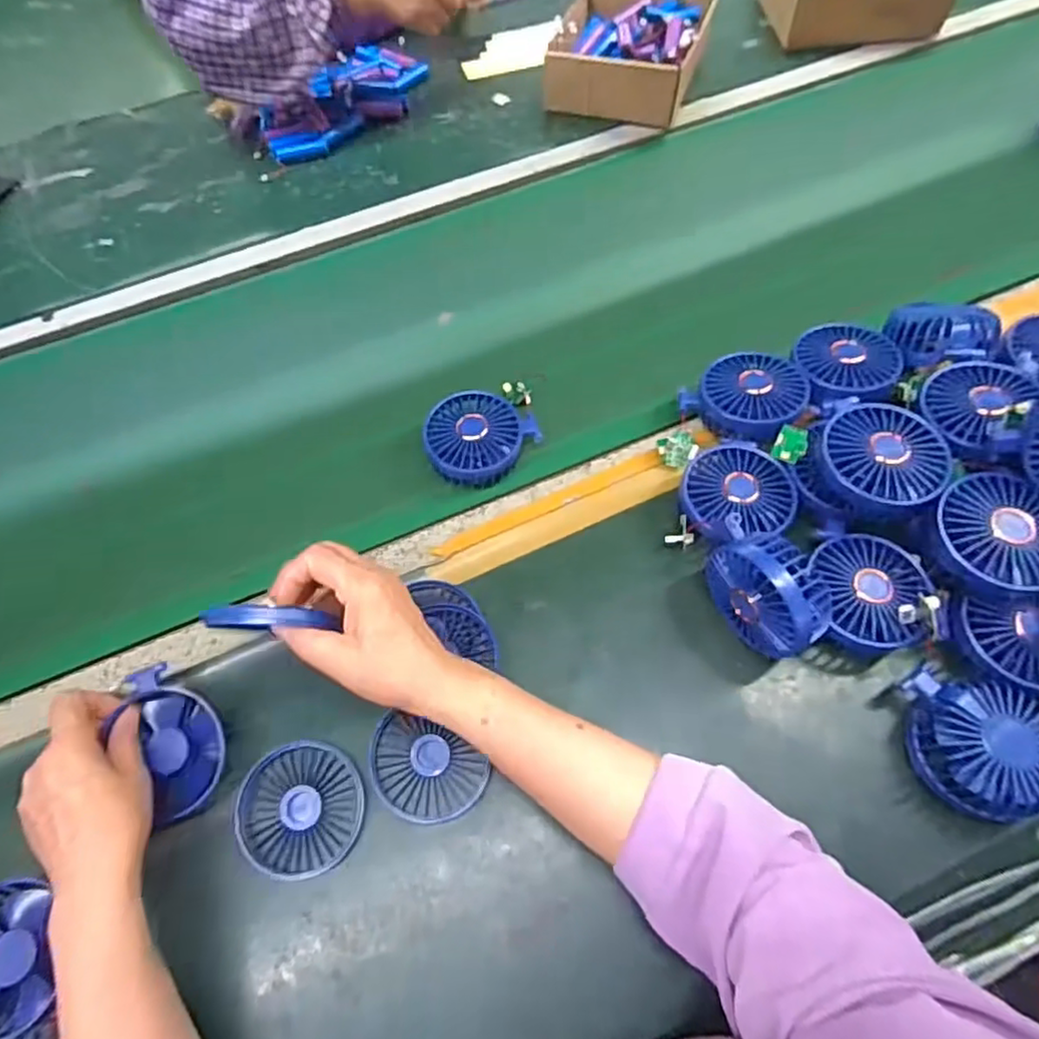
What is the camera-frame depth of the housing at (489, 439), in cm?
60.3
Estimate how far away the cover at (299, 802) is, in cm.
48.2
